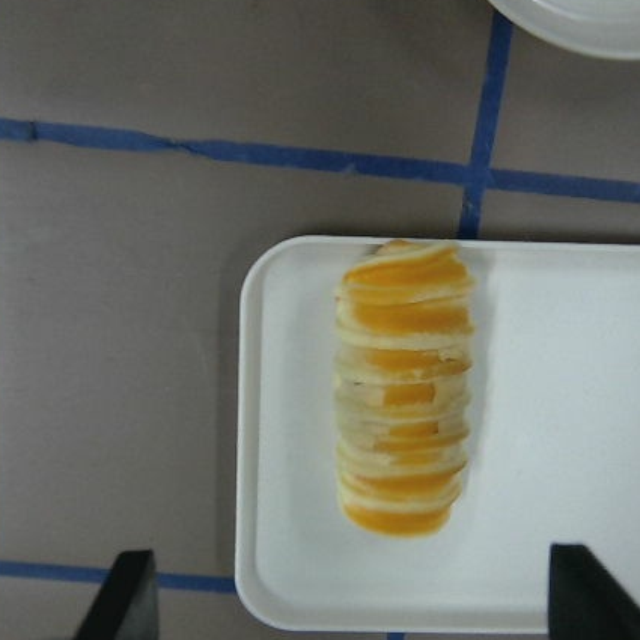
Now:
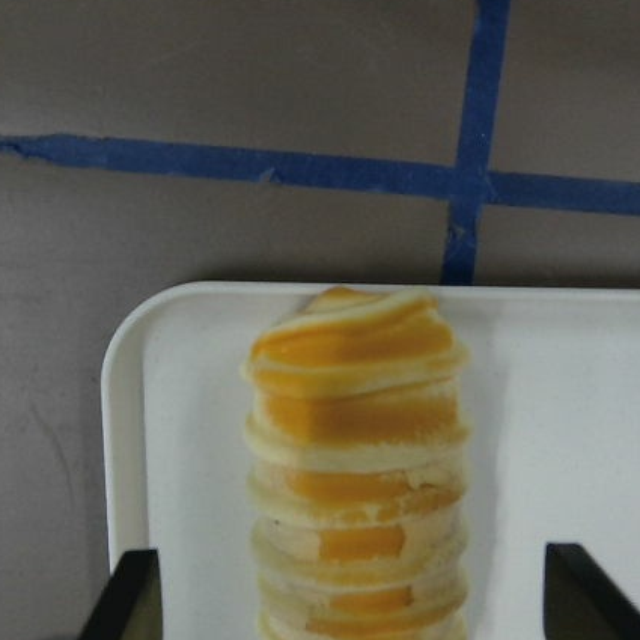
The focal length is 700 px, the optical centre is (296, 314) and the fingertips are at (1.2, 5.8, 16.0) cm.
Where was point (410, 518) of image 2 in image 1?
[439, 379]
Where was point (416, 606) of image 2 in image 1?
[439, 434]
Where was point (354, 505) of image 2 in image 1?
[407, 369]
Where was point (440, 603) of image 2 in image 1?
[454, 433]
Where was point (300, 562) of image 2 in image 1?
[371, 407]
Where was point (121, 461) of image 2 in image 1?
[249, 351]
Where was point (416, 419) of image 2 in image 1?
[445, 318]
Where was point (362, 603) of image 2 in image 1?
[408, 431]
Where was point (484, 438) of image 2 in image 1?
[480, 337]
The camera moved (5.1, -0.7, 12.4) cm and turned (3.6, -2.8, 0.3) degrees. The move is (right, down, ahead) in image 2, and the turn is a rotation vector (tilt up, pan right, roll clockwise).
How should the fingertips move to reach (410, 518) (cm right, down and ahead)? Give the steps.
Same point in image 1: (439, 379)
Lens distortion: small
Corrected for the turn = (439, 379) rotated by (-3.6, 2.8, -0.3) degrees = (477, 424)
Parallax in y = 424 − 518 = -94 px
Pixels from centre = 424 − 314 = 110 px
Depth = (focal length × move down − pixels from centre × move ahead) ÷ parallax = (700 × (-0.7) − 110 × 12.4) ÷ (-94) = (-490 − 1364) ÷ (-94) = -1854 ÷ (-94) = 19.7 cm
Right of the camera = (x − centre x) × depth ÷ focal length = (410 − 296) × 19.7 ÷ 700 = 3.2 cm
Down from the camera = (y − centre y) × depth ÷ focal length = (518 − 314) × 19.7 ÷ 700 = 5.7 cm
Offset = (right, down, depth) − fingertips = (3.2, 5.7, 19.7) − (1.2, 5.8, 16.0) = (2.0, -0.1, 3.7) cm
Between the fingers? no
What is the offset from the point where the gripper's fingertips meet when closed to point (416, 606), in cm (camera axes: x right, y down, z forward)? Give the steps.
Same point in image 1: (439, 434)
Lens distortion: small
Corrected for the turn = (439, 434) rotated by (-3.6, 2.8, -0.3) degrees = (478, 481)
Parallax in y = 481 − 606 = -125 px
Pixels from centre = 481 − 314 = 167 px
Depth = (focal length × move down − pixels from centre × move ahead) ÷ parallax = (700 × (-0.7) − 167 × 12.4) ÷ (-125) = (-490 − 2070.8) ÷ (-125) = -2560.8 ÷ (-125) = 20.5 cm
Right of the camera = (x − centre x) × depth ÷ focal length = (416 − 296) × 20.5 ÷ 700 = 3.5 cm
Down from the camera = (y − centre y) × depth ÷ focal length = (606 − 314) × 20.5 ÷ 700 = 8.6 cm
Offset = (right, down, depth) − fingertips = (3.5, 8.6, 20.5) − (1.2, 5.8, 16.0) = (2.3, 2.8, 4.5) cm
Between the fingers? no
